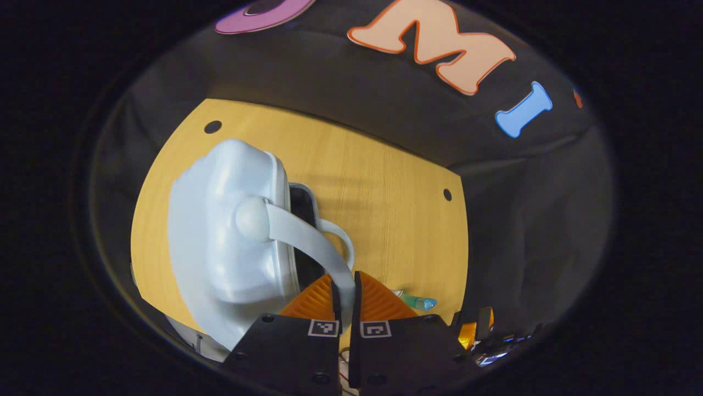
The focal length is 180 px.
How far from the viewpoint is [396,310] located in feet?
0.261

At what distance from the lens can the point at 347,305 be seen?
97 millimetres

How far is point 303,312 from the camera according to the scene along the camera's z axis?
0.249 feet

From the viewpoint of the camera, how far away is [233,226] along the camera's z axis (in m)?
0.090

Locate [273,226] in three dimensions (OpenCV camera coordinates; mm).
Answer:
(-43, 16, 91)

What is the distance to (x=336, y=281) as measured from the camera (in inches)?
4.22

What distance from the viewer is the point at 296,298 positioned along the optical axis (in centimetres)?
8.9

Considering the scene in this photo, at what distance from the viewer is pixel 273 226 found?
3.58 inches

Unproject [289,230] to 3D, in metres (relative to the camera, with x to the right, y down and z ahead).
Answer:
(-0.035, 0.018, 0.094)

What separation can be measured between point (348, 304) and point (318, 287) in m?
0.024

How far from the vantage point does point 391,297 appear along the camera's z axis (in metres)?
0.093

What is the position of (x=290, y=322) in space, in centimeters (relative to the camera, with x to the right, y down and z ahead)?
(-2.8, 6.4, 6.0)

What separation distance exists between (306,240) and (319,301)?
0.044 meters

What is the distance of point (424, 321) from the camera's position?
61mm
